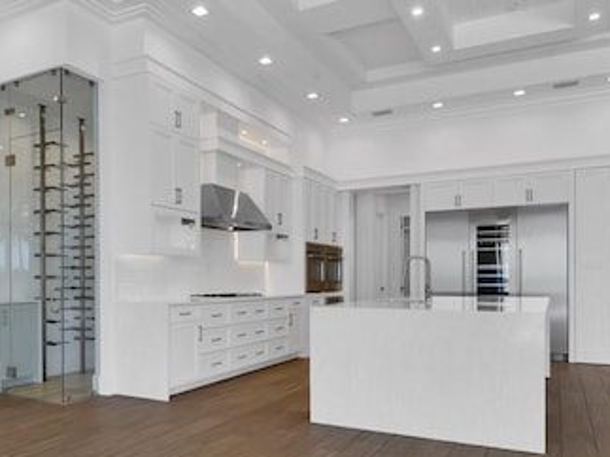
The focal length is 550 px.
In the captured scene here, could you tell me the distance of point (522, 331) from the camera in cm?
356

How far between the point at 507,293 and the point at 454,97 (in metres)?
2.65

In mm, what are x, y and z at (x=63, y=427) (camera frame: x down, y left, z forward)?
(1421, 1725, 3630)

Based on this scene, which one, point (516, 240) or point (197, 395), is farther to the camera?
point (516, 240)

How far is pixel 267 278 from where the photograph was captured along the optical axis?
7.70 metres

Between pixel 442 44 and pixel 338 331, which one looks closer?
pixel 338 331

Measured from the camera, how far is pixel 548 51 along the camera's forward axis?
704 cm

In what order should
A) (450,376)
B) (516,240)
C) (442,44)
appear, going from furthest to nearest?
(516,240) > (442,44) > (450,376)

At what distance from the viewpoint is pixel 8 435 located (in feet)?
11.2

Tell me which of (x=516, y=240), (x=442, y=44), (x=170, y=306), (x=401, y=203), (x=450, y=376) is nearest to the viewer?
(x=450, y=376)

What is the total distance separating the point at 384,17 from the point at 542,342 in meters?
3.70

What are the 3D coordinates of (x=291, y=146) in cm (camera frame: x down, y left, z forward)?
(-109, 23, 776)

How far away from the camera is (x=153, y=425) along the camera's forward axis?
12.3 ft

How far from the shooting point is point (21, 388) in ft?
16.1

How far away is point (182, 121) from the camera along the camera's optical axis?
17.6 feet

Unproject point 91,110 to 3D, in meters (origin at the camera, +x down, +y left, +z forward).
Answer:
(-1.08, 1.98, 4.98)

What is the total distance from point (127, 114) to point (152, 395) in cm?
254

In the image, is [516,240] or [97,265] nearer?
[97,265]

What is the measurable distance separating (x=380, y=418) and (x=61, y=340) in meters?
2.96

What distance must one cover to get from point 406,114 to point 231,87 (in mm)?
3060

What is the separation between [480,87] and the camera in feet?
24.8

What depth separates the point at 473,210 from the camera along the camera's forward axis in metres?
7.99

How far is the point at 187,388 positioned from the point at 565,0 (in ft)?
17.3
